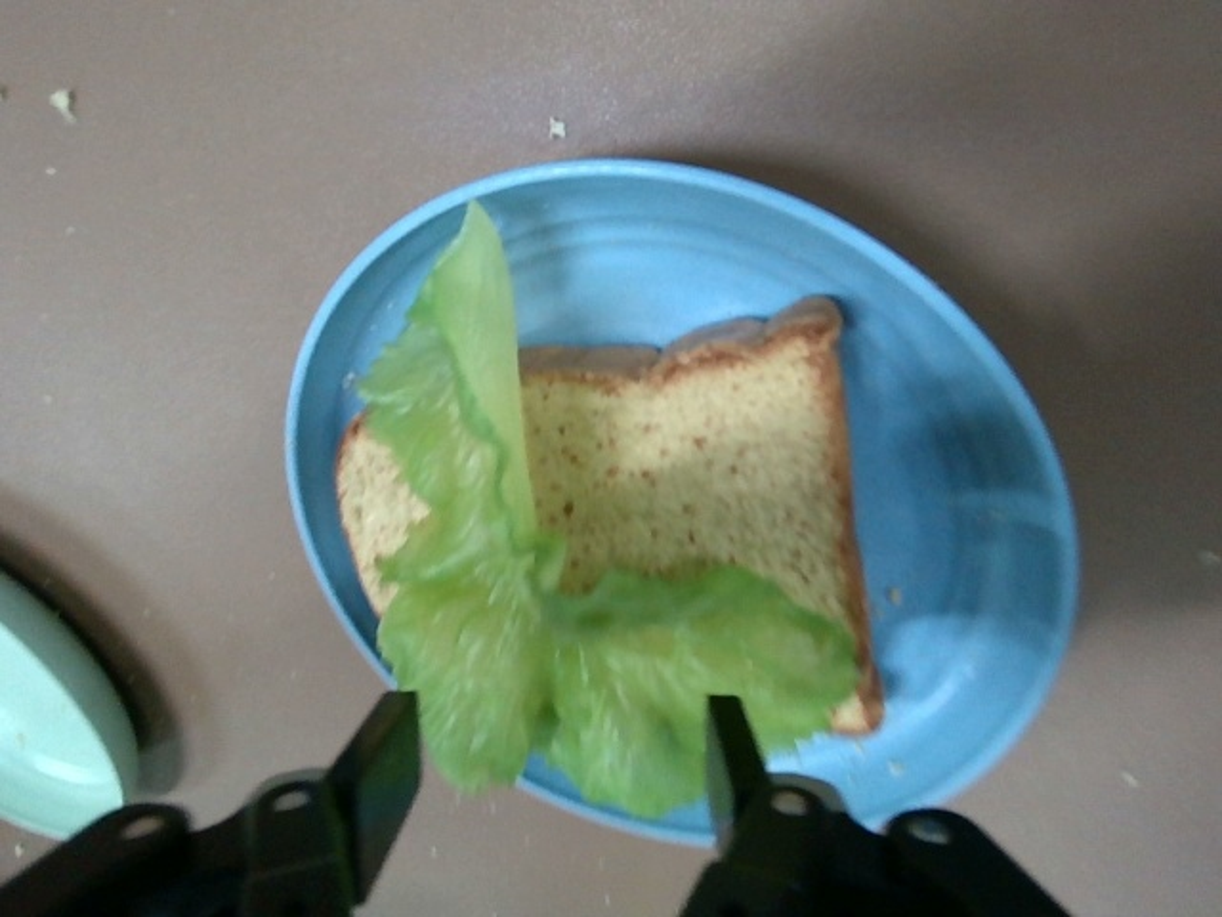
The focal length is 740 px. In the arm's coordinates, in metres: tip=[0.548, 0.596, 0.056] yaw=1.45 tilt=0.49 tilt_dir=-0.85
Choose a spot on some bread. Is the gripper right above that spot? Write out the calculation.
Bread: pixel (684, 457)
Going straight down, the gripper lands at: (566, 730)
Error right in the image ≈ 0.016 m
Error up in the image ≈ 0.051 m
Image right, in the arm's axes = (cos(yaw), sin(yaw)) = (cos(1.45), sin(1.45)) = (0.121, 0.993)
Image up, in the arm's axes = (-sin(yaw), cos(yaw)) = (-0.993, 0.121)
Move = error right × image right + error up × image up = 0.016 × (0.121, 0.993) + 0.051 × (-0.993, 0.121) = (-0.049, 0.022) m
New position = tip + move = (0.548, 0.596) + (-0.049, 0.022) = (0.499, 0.618) m
Distance to move = √((-0.049)² + 0.022²) = 0.054 m
Lined up (within 0.02 m)? 0.054 ≥ 0.02, so no
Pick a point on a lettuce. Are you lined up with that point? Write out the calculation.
Lettuce: pixel (596, 679)
Going straight down, the gripper lands at: (566, 730)
Error right in the image ≈ 0.007 m
Error up in the image ≈ 0.017 m
Image right, in the arm's axes = (cos(yaw), sin(yaw)) = (cos(1.45), sin(1.45)) = (0.121, 0.993)
Image up, in the arm's axes = (-sin(yaw), cos(yaw)) = (-0.993, 0.121)
Move = error right × image right + error up × image up = 0.007 × (0.121, 0.993) + 0.017 × (-0.993, 0.121) = (-0.016, 0.009) m
New position = tip + move = (0.548, 0.596) + (-0.016, 0.009) = (0.532, 0.605) m
Distance to move = √((-0.016)² + 0.009²) = 0.018 m
Lined up (within 0.02 m)? 0.018 < 0.02, so yes
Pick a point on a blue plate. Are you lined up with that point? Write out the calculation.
Blue plate: pixel (631, 253)
Going straight down, the gripper lands at: (566, 730)
Error right in the image ≈ -0.001 m
Error up in the image ≈ 0.094 m
Image right, in the arm's axes = (cos(yaw), sin(yaw)) = (cos(1.45), sin(1.45)) = (0.121, 0.993)
Image up, in the arm's axes = (-sin(yaw), cos(yaw)) = (-0.993, 0.121)
Move = error right × image right + error up × image up = -0.001 × (0.121, 0.993) + 0.094 × (-0.993, 0.121) = (-0.093, 0.010) m
New position = tip + move = (0.548, 0.596) + (-0.093, 0.010) = (0.455, 0.606) m
Distance to move = √((-0.093)² + 0.010²) = 0.094 m
Lined up (within 0.02 m)? 0.094 ≥ 0.02, so no
